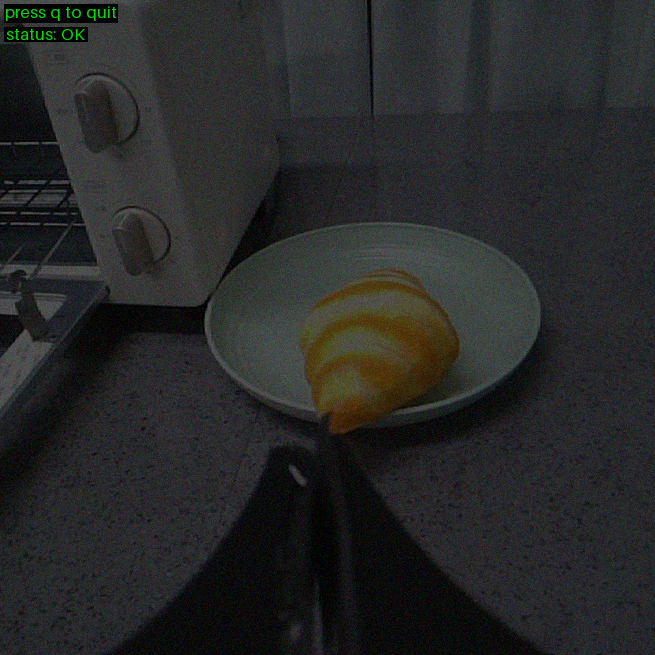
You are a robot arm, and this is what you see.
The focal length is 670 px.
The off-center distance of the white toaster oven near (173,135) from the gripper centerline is 2.8 inches to the left.
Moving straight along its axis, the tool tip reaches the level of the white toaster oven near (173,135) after 10.5 inches.
